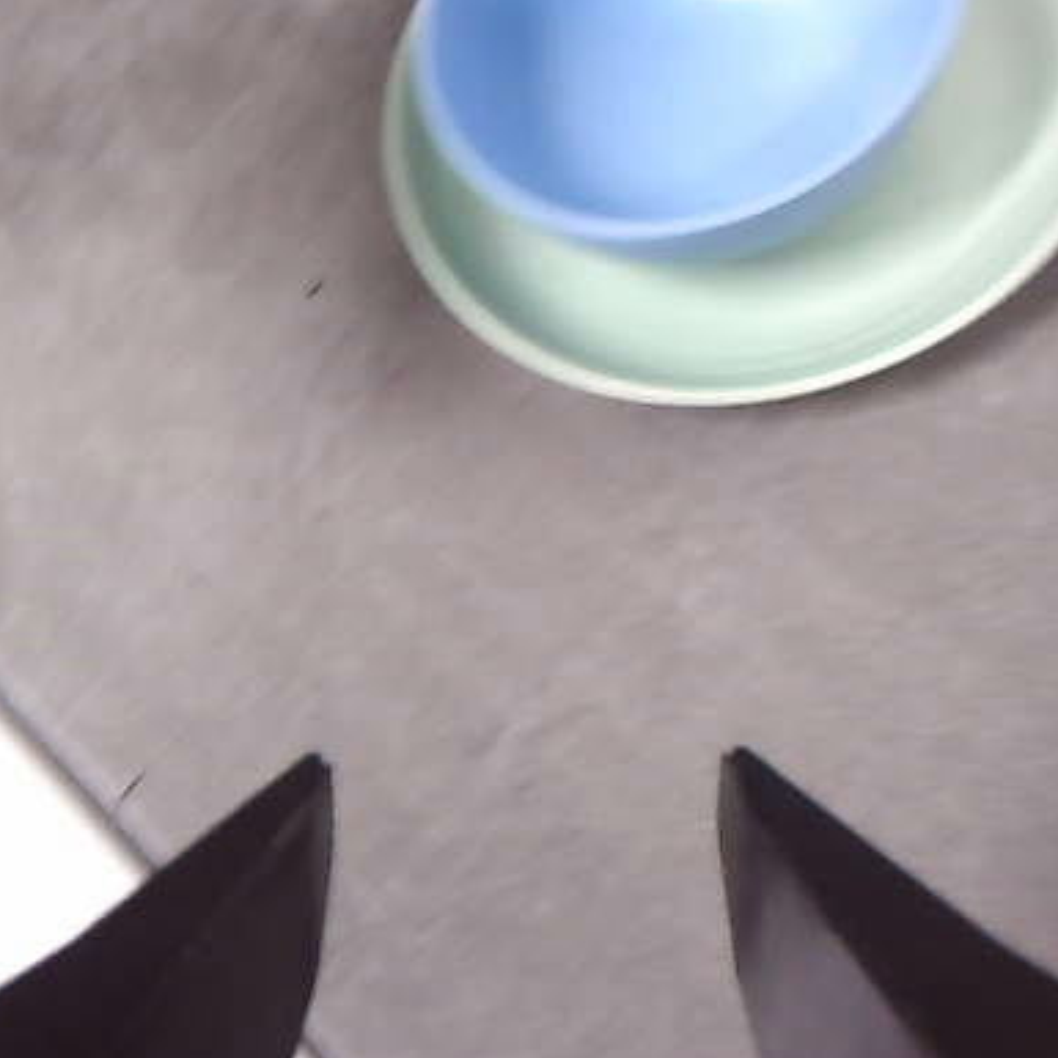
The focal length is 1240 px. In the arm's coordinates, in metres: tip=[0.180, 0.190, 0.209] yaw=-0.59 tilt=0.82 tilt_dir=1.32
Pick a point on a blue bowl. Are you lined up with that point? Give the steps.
Blue bowl: pixel (677, 39)
Going straight down, the gripper lands at: (793, 919)
Error right in the picture: about -0.011 m
Error up in the picture: about 0.242 m
Picture right, in the arm's axes = (cos(yaw), sin(yaw)) = (cos(-0.59), sin(-0.59)) = (0.831, -0.556)
Picture up, in the arm's axes = (-sin(yaw), cos(yaw)) = (0.556, 0.831)
Move = error right * picture right + error up * picture up = -0.011 * (0.831, -0.556) + 0.242 * (0.556, 0.831) = (0.125, 0.207) m
Target = tip + move = (0.180, 0.190) + (0.125, 0.207) = (0.305, 0.397) m
Distance to move = sqrt(0.125^2 + 0.207^2) = 0.242 m
Lined up (within 0.02 m)? 0.242 >= 0.02, so no
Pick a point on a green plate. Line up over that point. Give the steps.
Green plate: pixel (1012, 144)
Going straight down, the gripper lands at: (793, 919)
Error right in the picture: about 0.071 m
Error up in the picture: about 0.185 m
Picture right, in the arm's axes = (cos(yaw), sin(yaw)) = (cos(-0.59), sin(-0.59)) = (0.831, -0.556)
Picture up, in the arm's axes = (-sin(yaw), cos(yaw)) = (0.556, 0.831)
Move = error right * picture right + error up * picture up = 0.071 * (0.831, -0.556) + 0.185 * (0.556, 0.831) = (0.162, 0.114) m
Target = tip + move = (0.180, 0.190) + (0.162, 0.114) = (0.342, 0.304) m
Distance to move = sqrt(0.162^2 + 0.114^2) = 0.198 m
Lined up already (within 0.02 m)? 0.198 >= 0.02, so no
